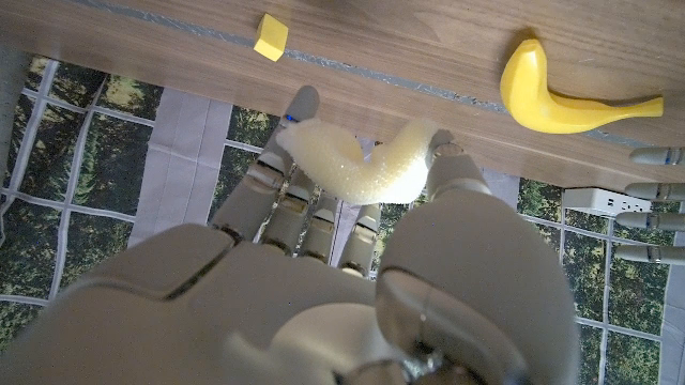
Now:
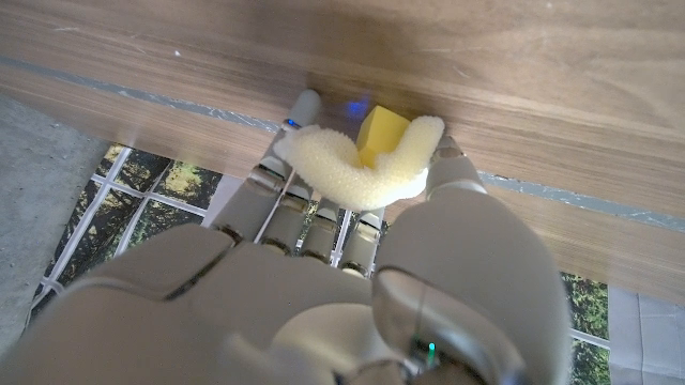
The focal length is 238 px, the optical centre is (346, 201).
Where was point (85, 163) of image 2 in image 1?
[6, 77]
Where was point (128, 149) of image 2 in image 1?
[55, 62]
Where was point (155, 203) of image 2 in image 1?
[101, 116]
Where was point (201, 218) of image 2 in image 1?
[151, 128]
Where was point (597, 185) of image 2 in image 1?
[388, 66]
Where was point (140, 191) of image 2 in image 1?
[80, 107]
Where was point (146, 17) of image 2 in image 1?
out of view
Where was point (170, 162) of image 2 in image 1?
[106, 75]
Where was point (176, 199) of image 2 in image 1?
[121, 112]
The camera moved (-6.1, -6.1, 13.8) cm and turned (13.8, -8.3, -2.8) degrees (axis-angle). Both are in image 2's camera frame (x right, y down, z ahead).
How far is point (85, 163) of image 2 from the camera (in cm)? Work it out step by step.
Match in image 1: (6, 77)
Lens distortion: small, but non-square pixels can throw off triangulation
Depth ≈ 49.6 cm
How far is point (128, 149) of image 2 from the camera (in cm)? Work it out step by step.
Match in image 1: (55, 62)
Lens distortion: small, but non-square pixels can throw off triangulation
Depth ≈ 51.5 cm
